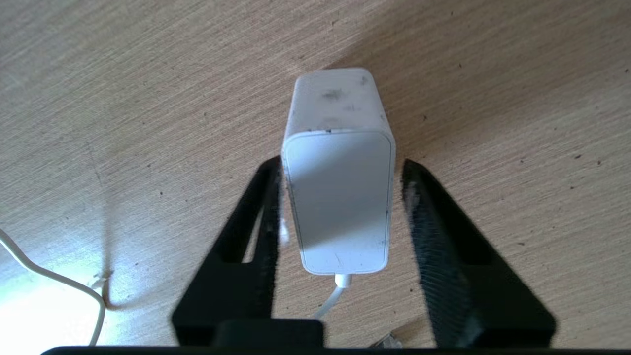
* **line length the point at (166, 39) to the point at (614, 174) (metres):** 0.20
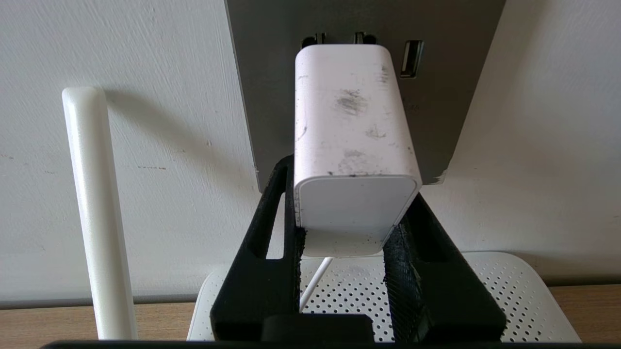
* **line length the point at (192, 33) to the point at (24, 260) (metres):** 0.19
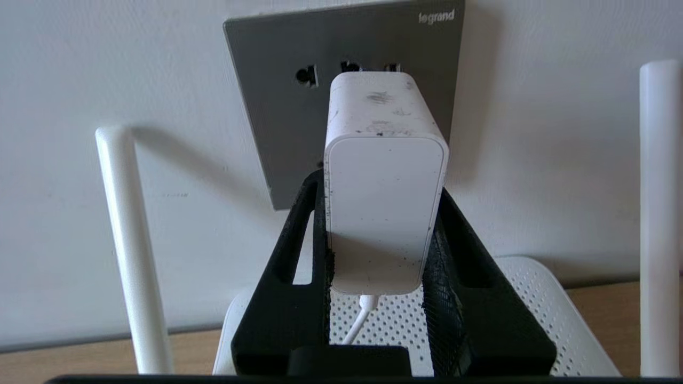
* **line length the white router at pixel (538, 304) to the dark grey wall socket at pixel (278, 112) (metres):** 0.18
